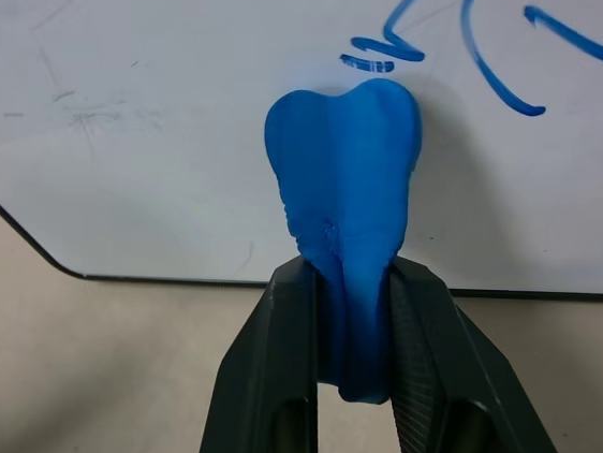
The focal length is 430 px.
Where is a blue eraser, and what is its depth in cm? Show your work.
Location: (343, 152)
Edges: (343, 95), (343, 398)
Span in pixels = 398 - 95 = 303 px
Physical span: about 6.1 cm
Distance = focal length * physical span / span in pixels = 430 * 6.1 / 303 = 8.7 cm
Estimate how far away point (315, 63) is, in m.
0.10
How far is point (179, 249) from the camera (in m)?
0.16
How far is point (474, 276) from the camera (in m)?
0.14
